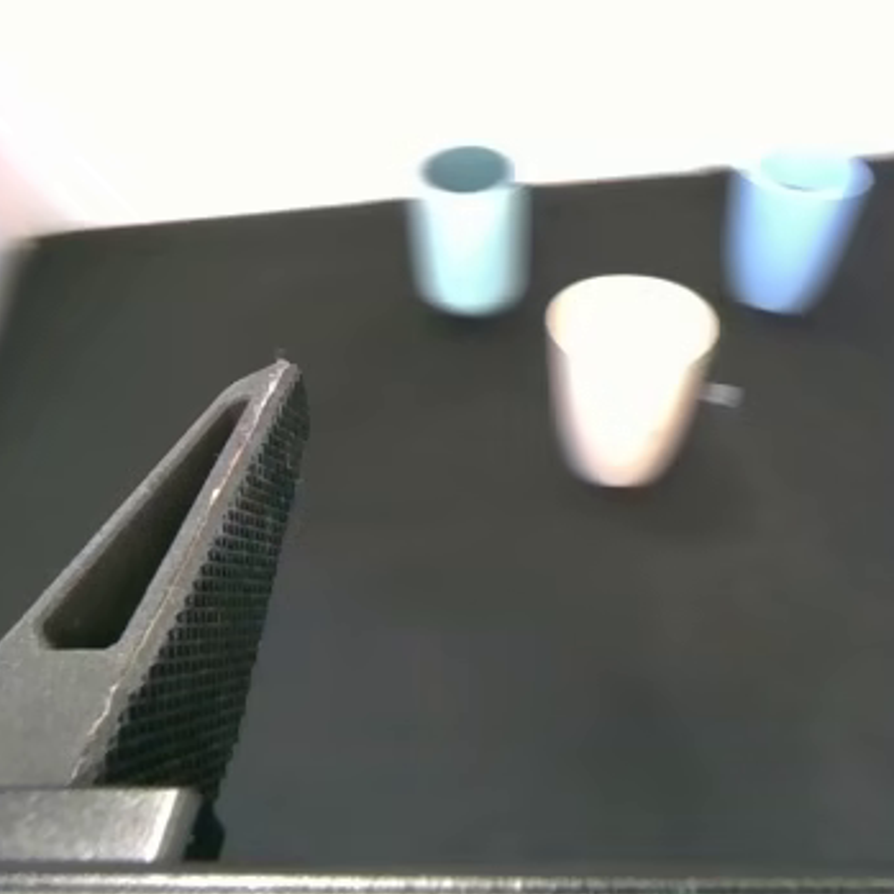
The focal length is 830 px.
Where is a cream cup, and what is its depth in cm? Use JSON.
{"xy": [631, 380], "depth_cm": 41.3}
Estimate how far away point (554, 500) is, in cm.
47.4
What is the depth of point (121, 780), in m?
0.07
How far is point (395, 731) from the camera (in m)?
0.38
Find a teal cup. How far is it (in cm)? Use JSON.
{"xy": [472, 226], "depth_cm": 53.6}
